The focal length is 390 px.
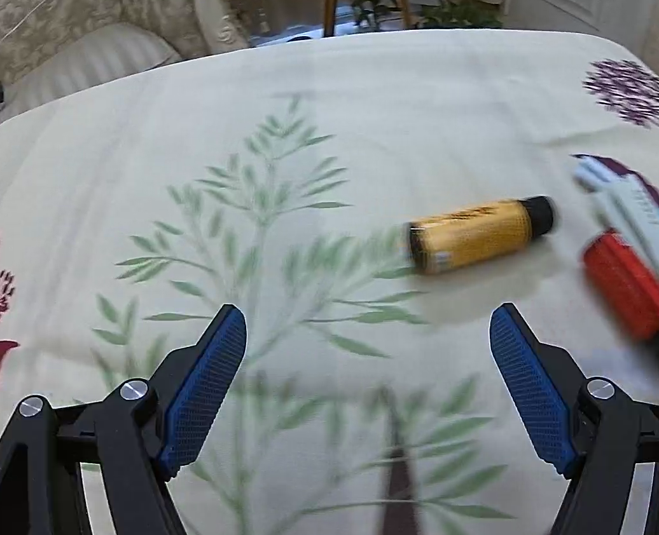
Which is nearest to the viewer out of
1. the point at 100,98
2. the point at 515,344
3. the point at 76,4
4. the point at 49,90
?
the point at 515,344

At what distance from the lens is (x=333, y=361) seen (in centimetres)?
15.4

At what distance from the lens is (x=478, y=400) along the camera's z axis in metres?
0.137

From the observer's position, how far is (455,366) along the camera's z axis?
5.75 inches

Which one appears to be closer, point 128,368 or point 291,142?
point 128,368

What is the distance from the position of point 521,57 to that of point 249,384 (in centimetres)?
31.0

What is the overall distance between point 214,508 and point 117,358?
8.2 centimetres

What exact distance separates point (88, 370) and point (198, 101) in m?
0.215

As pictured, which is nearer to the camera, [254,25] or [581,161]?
[581,161]

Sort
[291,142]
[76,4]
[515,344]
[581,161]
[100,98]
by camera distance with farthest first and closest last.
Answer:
[76,4] → [100,98] → [291,142] → [581,161] → [515,344]

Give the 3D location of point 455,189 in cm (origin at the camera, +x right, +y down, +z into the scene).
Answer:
(6.6, -4.0, 19.5)

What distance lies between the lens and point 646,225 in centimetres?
14.6

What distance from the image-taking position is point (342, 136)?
0.230m

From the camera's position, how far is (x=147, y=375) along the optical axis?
15.8cm

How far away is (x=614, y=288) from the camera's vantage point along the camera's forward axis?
136 mm

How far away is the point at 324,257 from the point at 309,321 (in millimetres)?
33

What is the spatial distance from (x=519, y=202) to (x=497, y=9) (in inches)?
86.03

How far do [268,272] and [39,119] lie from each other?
1.194ft

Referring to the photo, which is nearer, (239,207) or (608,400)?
(608,400)

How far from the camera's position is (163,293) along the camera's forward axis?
18.2 centimetres

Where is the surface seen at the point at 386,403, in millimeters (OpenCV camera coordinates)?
(20, 52, 142)

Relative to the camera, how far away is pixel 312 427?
0.141 meters

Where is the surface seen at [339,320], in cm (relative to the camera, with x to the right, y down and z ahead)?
(0.4, 2.2, 16.4)
